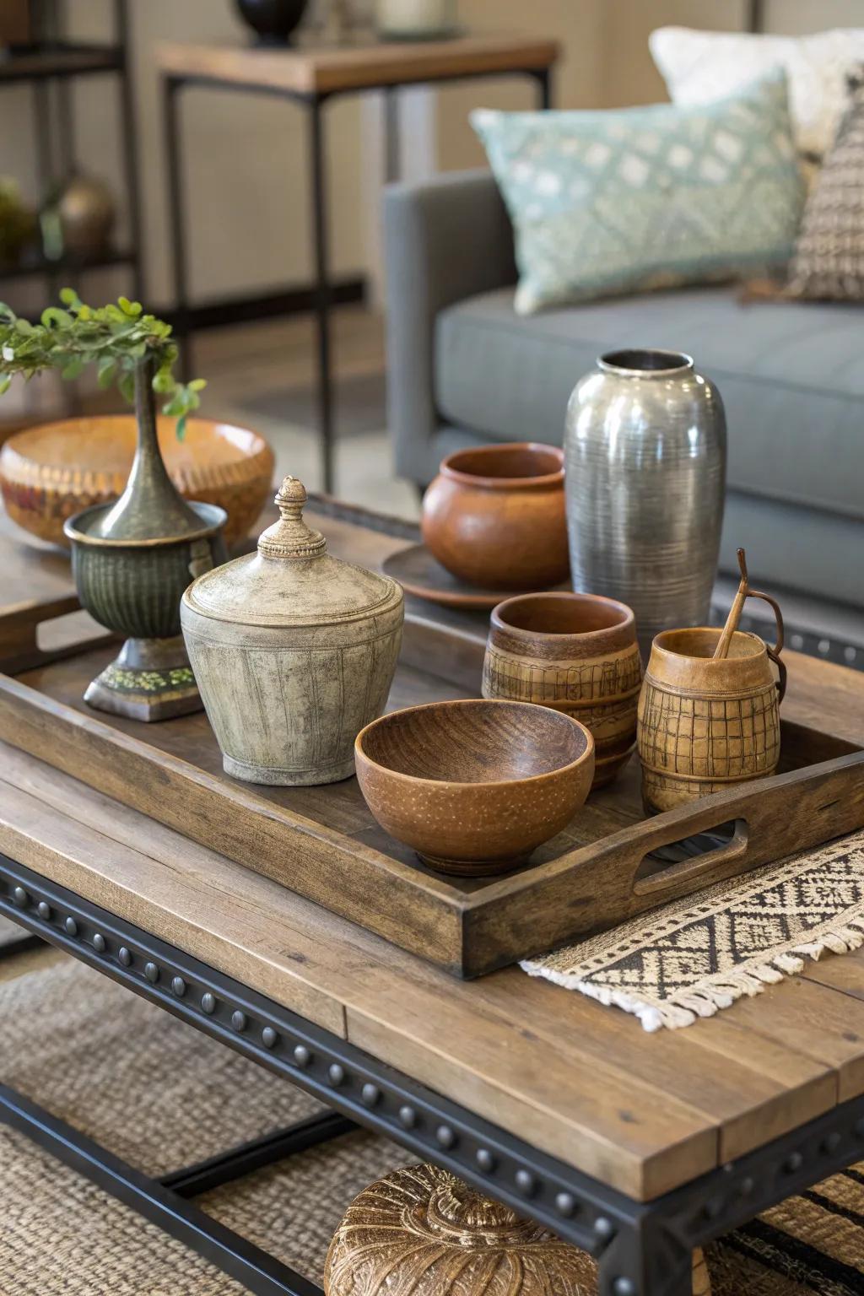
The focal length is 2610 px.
Q: Width of the brown wooden bowl seen at (x=474, y=779) greater than 0.25 m?
A: no
Q: Teleop here, how wide is the ceramic lidded jar seen at (x=292, y=650) so I can set the jaws?
A: 0.15 m
Q: Width of the carved wooden cup seen at (x=570, y=666) please.
A: 0.11 m
Q: Please work out how wide the green metal urn seen at (x=144, y=577) is.
A: 0.12 m
Q: What's the end-to-end length of the ceramic lidded jar seen at (x=292, y=650)?
A: 0.22 m
Q: Whats the length of the green metal urn seen at (x=144, y=577)
A: 0.29 m
